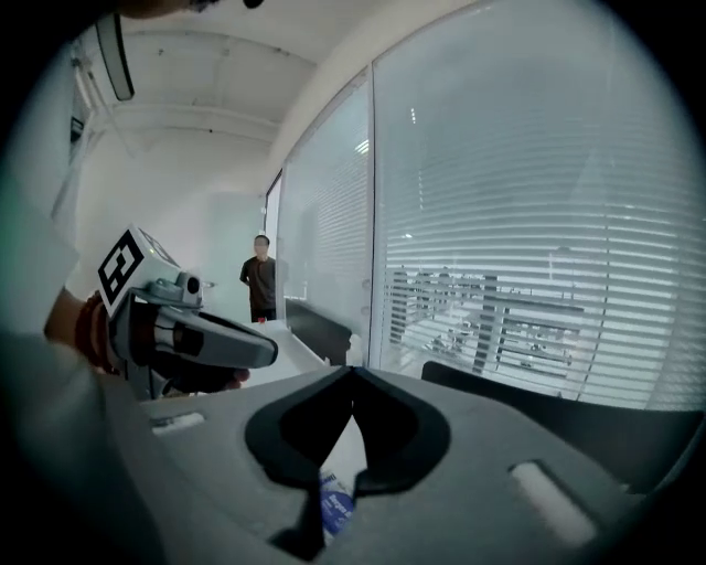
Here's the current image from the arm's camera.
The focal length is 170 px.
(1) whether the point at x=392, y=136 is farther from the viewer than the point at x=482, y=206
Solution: yep
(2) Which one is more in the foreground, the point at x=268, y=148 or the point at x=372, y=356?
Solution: the point at x=372, y=356
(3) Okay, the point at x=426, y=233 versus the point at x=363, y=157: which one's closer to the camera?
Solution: the point at x=426, y=233
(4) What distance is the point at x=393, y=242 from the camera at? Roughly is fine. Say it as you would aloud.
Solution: four hundred seventy-five millimetres
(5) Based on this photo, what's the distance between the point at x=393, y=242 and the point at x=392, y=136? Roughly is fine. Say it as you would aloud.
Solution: three hundred sixty-six millimetres
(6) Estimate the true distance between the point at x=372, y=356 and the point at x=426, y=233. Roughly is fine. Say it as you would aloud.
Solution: four hundred thirty-nine millimetres
